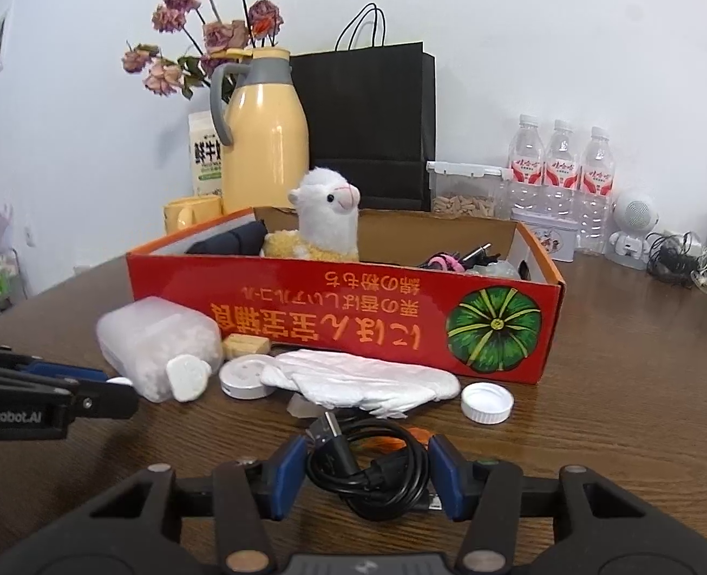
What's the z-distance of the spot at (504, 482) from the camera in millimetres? 77 millimetres
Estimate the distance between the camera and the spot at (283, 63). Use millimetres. 546 millimetres
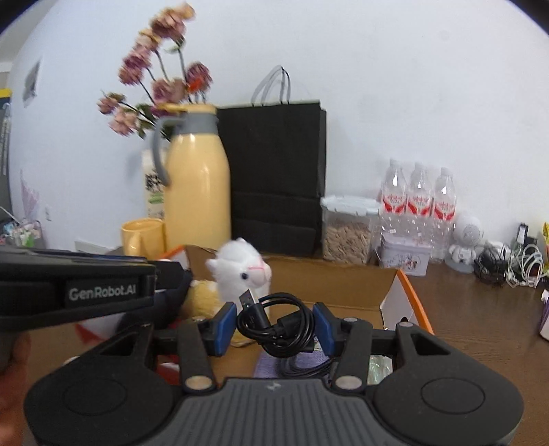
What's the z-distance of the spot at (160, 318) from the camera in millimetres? 242 millimetres
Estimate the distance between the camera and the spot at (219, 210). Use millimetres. 475 millimetres
